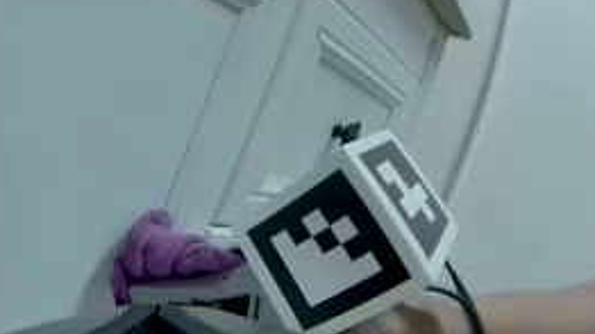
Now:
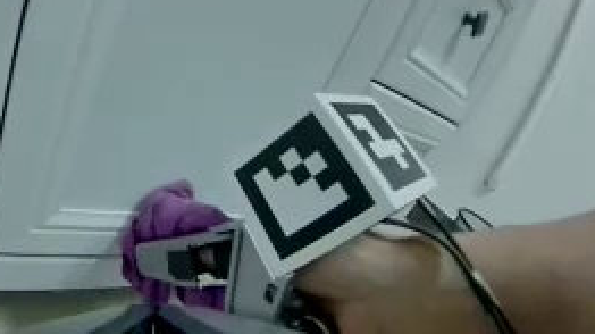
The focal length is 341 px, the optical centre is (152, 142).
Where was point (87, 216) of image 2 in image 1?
out of view
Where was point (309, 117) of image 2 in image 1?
moved
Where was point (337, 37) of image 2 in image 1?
[149, 199]
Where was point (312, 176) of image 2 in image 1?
moved
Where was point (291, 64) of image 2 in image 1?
[97, 235]
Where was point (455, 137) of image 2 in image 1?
hidden
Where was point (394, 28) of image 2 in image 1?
[225, 174]
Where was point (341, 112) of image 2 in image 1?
moved
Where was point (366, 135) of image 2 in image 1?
moved
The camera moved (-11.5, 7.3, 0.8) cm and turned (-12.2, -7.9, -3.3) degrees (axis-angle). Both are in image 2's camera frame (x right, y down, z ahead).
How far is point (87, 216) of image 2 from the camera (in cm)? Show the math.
Match in image 1: out of view, so can't triangulate
Estimated depth ≈ 26.2 cm
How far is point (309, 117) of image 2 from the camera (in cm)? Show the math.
Match in image 1: it moved, so can't triangulate
Estimated depth ≈ 14.9 cm
